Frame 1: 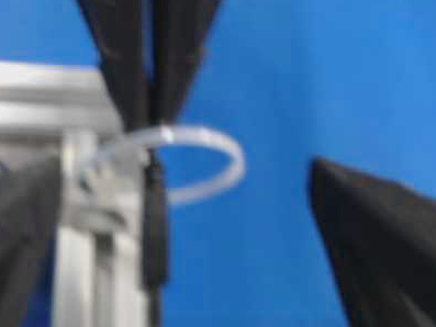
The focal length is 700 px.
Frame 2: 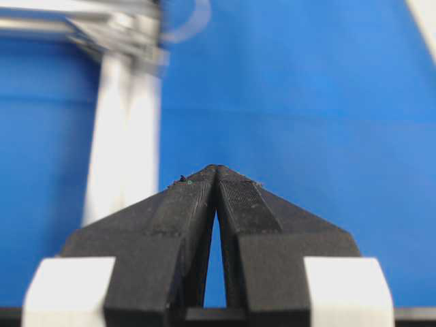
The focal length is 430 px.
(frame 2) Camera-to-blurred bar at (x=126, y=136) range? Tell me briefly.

It's about 0.257 m away.

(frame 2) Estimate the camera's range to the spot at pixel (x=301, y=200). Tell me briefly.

That's 0.277 m.

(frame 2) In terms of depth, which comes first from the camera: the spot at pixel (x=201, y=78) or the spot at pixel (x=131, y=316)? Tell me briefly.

That's the spot at pixel (x=131, y=316).

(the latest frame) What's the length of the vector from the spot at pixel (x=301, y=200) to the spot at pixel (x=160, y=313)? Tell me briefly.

approx 0.226 m

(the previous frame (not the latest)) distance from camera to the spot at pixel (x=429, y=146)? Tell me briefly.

0.320 m, roughly.

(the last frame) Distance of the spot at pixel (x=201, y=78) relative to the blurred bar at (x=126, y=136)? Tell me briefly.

About 0.094 m.

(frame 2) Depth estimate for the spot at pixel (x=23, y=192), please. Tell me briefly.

The camera is 0.242 m from the spot at pixel (x=23, y=192).

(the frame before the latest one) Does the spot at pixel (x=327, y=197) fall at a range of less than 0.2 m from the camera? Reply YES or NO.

YES

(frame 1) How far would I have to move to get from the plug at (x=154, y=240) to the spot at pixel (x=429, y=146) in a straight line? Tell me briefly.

Looks like 0.176 m.

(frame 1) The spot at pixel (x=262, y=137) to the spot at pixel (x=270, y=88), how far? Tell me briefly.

Roughly 0.028 m.

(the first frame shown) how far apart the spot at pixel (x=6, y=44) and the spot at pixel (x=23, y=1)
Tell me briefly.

I'd say 0.027 m.

